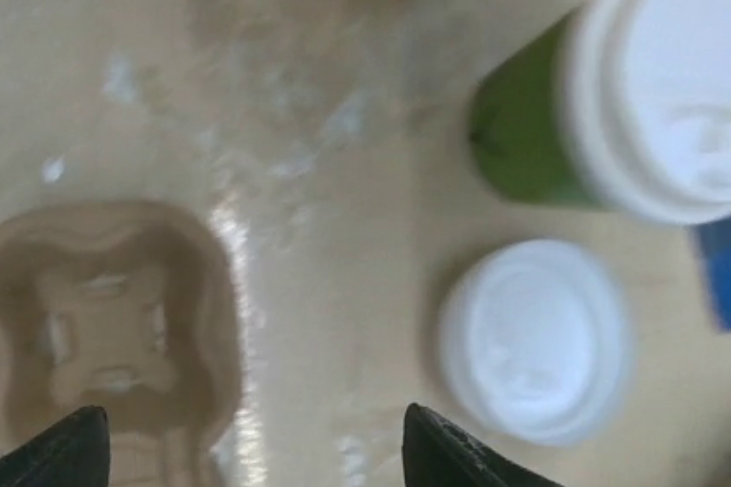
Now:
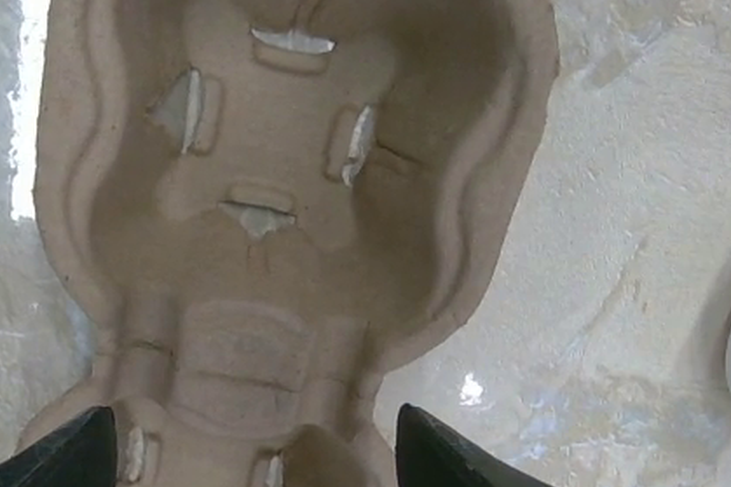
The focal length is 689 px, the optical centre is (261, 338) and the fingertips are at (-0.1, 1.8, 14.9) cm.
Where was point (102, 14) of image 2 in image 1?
out of view
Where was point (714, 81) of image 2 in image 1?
[351, 224]
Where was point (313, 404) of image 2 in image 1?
out of view
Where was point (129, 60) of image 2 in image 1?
[5, 323]
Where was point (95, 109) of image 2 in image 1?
out of view
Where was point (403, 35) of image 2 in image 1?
[164, 258]
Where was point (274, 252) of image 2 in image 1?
[128, 403]
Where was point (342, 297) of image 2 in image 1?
[174, 416]
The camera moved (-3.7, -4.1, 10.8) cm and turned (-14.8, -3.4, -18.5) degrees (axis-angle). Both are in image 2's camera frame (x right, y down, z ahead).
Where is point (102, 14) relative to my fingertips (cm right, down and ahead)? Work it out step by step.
Match in image 1: out of view, so can't triangulate
Estimated depth ≈ 13.3 cm
Right of the camera = (x - centre x) × depth / focal length = (102 - 261) × 13.3 / 689 = -3.1 cm
Down from the camera = (y - centre y) × depth / focal length = (14 - 338) × 13.3 / 689 = -6.3 cm
From the fingertips = (right, down, depth) - fingertips = (-3.1, -6.3, 13.3) - (-0.1, 1.8, 14.9) = (-3.0, -8.1, -1.6) cm
Would the fingertips close on that exact spot? no
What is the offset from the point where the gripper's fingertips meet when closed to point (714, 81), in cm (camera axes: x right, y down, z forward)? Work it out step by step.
Match in image 1: (351, 224)
Lens distortion: small
Corrected for the turn = (351, 224) rotated by (14.8, 3.4, 18.5) degrees = (465, 75)
Disparity in x = 465 - 714 = -249 px
Pixels from centre = 465 - 261 = 204 px
Depth = (focal length × move right - pixels from centre × move ahead) / disparity = (689 × (-3.7) - 204 × 10.8) / (-249) = (-2549.3 - 2203.2) / (-249) = -4752.5 / (-249) = 19.1 cm
Right of the camera ≈ 12.8 cm
Down from the camera ≈ -7.3 cm
From the fingertips = (right, down, depth) - fingertips = (12.8, -7.3, 19.1) - (-0.1, 1.8, 14.9) = (12.9, -9.1, 4.2) cm
Would the fingertips close on that exact spot? no
